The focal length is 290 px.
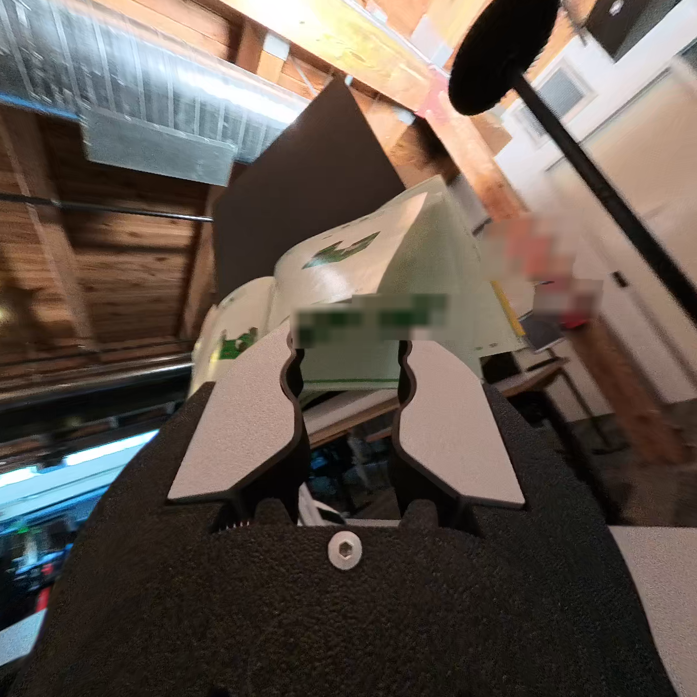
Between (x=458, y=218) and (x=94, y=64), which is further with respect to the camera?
(x=94, y=64)

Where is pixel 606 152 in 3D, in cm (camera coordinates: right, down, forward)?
(224.6, -170.3, 254.2)

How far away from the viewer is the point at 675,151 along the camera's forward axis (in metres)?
2.272

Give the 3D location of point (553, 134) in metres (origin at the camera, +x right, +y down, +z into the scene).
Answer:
(0.705, -0.733, 1.004)

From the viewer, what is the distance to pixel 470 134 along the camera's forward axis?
2156 millimetres

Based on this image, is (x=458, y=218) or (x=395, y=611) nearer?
(x=395, y=611)

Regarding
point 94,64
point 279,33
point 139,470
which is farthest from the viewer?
point 279,33

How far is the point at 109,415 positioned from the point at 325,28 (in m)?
5.464

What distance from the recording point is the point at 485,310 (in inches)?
7.40

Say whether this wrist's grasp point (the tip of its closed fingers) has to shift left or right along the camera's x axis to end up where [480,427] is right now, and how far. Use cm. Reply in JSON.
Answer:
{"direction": "right", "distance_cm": 3.5}

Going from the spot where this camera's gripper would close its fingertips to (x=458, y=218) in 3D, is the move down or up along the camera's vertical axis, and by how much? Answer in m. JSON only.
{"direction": "up", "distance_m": 0.089}

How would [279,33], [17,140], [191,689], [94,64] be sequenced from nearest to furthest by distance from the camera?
[191,689] < [94,64] < [279,33] < [17,140]

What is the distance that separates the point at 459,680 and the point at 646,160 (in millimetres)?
3719

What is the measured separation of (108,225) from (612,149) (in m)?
4.603

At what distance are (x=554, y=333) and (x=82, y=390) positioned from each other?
5.458 m

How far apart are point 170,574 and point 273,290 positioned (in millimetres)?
291

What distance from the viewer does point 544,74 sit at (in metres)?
2.742

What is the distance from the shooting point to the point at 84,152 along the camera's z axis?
215.7 centimetres

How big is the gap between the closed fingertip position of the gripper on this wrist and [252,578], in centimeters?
10.9

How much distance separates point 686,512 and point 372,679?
192.4cm

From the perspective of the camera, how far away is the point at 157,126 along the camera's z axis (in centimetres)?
147.3

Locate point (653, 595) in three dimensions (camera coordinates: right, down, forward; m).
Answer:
(0.168, 0.136, 0.161)

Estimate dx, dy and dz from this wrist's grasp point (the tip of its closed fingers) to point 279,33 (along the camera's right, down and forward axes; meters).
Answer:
(-0.366, -1.666, 1.410)

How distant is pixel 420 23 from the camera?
2221 millimetres

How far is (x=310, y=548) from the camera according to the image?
0.162 ft

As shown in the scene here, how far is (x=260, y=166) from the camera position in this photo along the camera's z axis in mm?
449

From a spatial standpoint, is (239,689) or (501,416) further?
(501,416)
